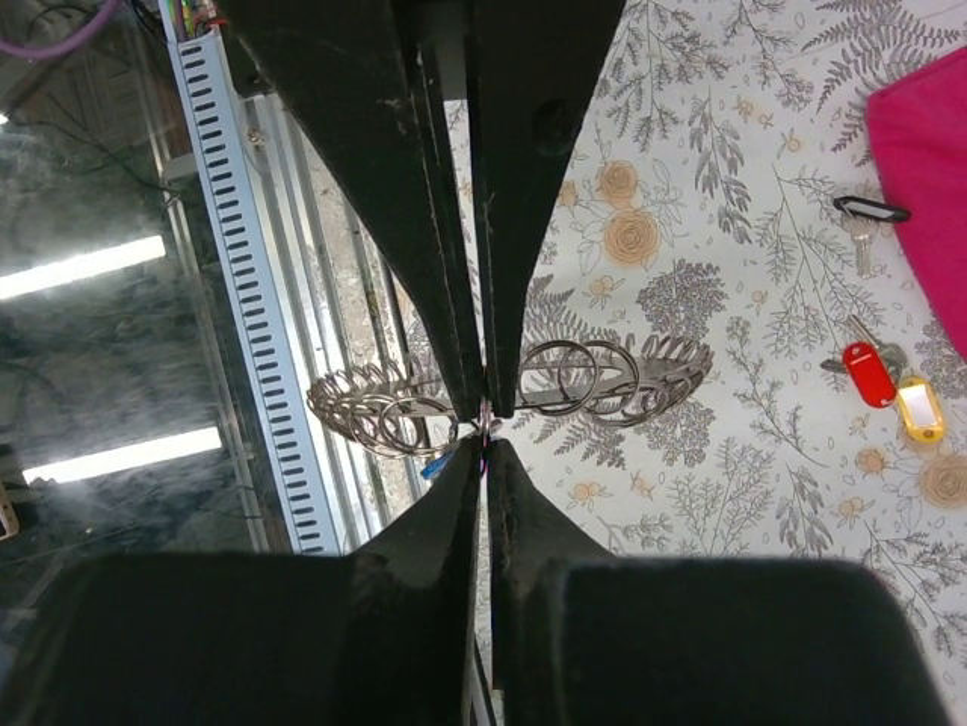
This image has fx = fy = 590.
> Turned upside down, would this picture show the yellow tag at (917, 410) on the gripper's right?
No.
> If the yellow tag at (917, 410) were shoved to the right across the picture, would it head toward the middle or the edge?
The edge.
